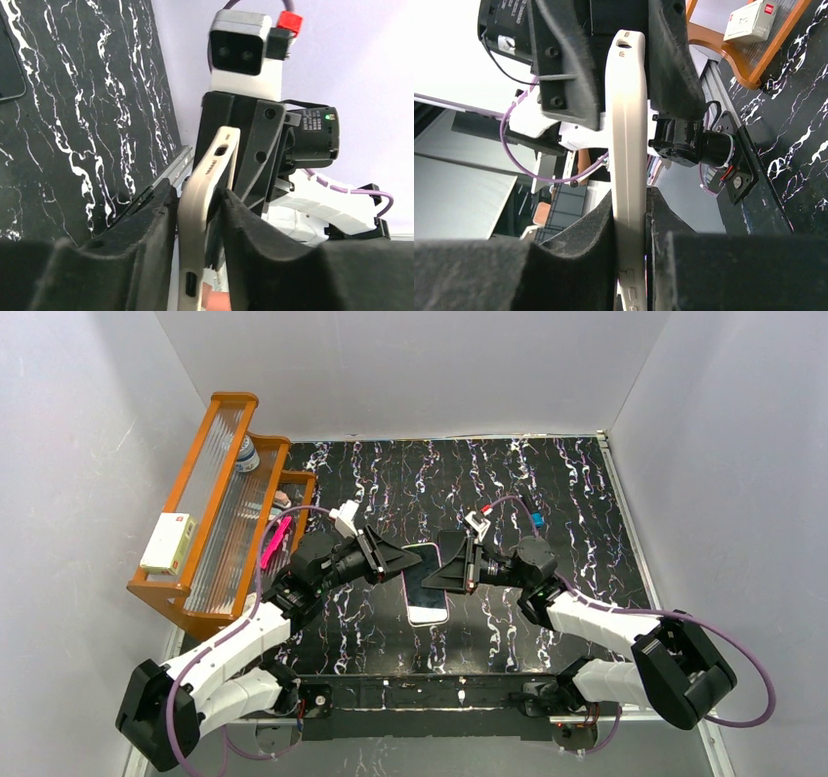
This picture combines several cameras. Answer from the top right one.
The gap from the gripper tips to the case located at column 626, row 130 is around 7.2 cm.
